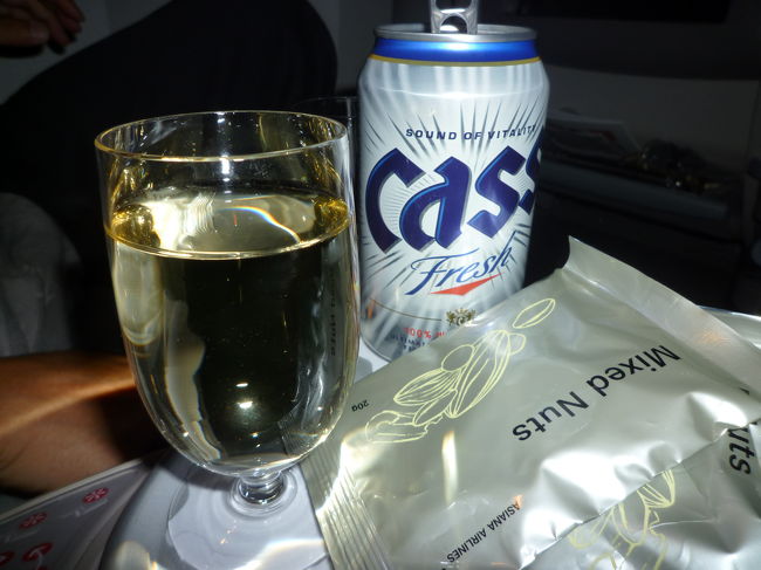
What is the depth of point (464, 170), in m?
0.178
